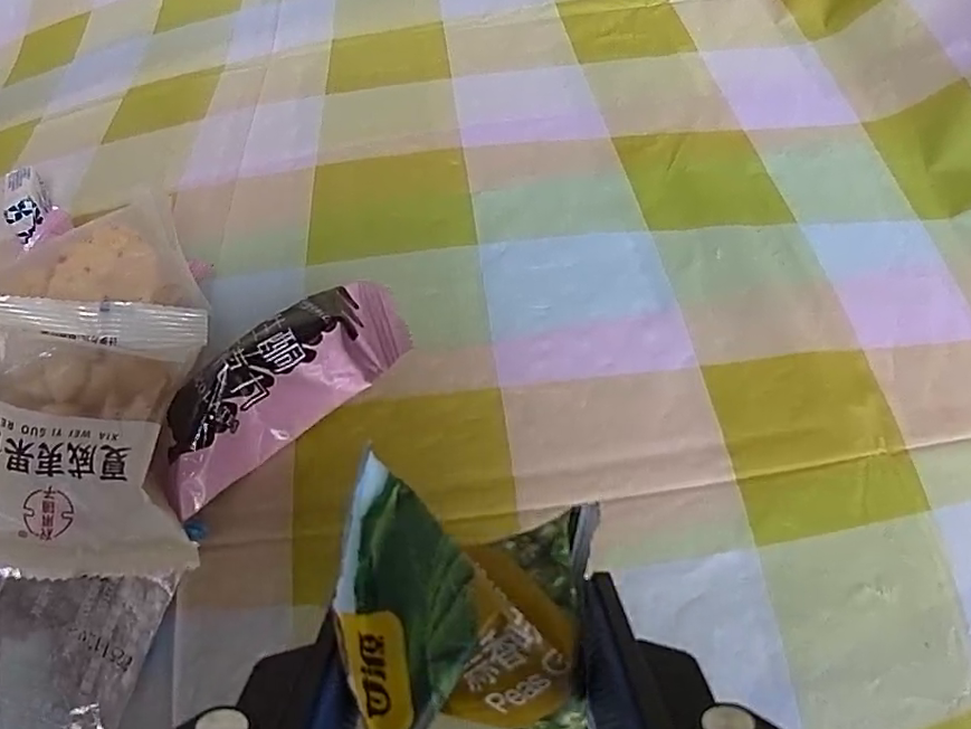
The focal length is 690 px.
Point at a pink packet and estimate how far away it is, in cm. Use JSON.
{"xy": [315, 354], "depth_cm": 16.7}
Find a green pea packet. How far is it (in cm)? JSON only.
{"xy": [439, 627], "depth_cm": 10.1}
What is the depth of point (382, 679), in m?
0.09
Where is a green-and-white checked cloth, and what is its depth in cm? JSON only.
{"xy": [757, 138], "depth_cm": 24.5}
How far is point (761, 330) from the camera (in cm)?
19.6
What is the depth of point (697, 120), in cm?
25.2
